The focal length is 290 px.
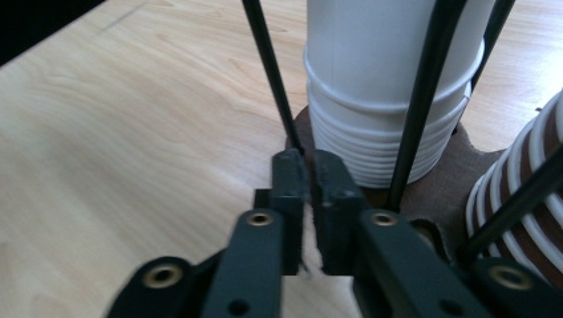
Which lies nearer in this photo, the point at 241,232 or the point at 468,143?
the point at 241,232

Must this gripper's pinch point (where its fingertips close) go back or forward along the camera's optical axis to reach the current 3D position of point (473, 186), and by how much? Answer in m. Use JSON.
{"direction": "forward", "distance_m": 0.032}

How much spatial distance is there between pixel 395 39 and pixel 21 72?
0.426 metres

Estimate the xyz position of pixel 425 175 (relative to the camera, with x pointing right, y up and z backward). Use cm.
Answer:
(7.9, -0.9, -15.8)

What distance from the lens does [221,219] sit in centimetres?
18.0

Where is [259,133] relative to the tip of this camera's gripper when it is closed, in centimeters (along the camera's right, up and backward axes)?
(-2.5, 2.6, -10.2)

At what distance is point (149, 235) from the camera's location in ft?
0.600

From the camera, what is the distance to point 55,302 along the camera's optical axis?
0.169 m

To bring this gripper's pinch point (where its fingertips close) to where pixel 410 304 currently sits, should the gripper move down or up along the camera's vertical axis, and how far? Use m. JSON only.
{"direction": "down", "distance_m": 0.018}

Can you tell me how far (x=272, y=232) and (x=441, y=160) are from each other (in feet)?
0.438

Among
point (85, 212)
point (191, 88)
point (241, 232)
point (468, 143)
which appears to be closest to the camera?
point (241, 232)

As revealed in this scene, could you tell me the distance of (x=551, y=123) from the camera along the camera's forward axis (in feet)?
0.282

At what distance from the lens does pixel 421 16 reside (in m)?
0.085

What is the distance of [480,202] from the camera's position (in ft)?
0.412

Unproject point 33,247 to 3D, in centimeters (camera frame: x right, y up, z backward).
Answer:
(-16.7, -6.0, -19.4)

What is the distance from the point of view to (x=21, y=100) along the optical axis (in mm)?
303

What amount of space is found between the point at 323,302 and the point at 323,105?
0.097 metres

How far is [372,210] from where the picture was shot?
0.074 meters

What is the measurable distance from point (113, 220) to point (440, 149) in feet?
0.671

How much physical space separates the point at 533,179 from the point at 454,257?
0.067m

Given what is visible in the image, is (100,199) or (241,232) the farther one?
(100,199)

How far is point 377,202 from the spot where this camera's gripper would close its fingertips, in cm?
6.3

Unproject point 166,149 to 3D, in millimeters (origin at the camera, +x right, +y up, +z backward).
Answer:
(-88, 7, -223)

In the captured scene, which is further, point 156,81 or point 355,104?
point 156,81

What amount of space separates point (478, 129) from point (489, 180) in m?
0.072

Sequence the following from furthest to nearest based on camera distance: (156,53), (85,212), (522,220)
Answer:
1. (156,53)
2. (85,212)
3. (522,220)

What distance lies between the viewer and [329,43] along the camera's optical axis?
106mm
